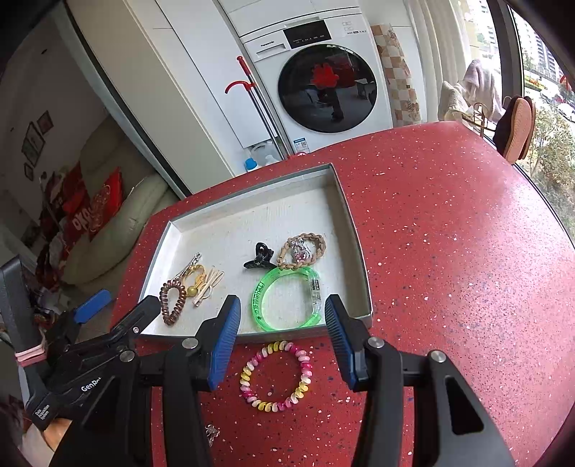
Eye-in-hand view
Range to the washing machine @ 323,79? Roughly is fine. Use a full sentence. From where the picture was taken, the washing machine @ 323,79 is about 0.83 m away.
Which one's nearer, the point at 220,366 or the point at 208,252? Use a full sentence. Between the point at 220,366 and the point at 208,252, the one that comes first in depth is the point at 220,366.
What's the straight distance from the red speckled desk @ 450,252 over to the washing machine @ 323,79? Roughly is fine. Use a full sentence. The real-world distance between the red speckled desk @ 450,252 and the washing machine @ 323,79 is approximately 1.03 m.
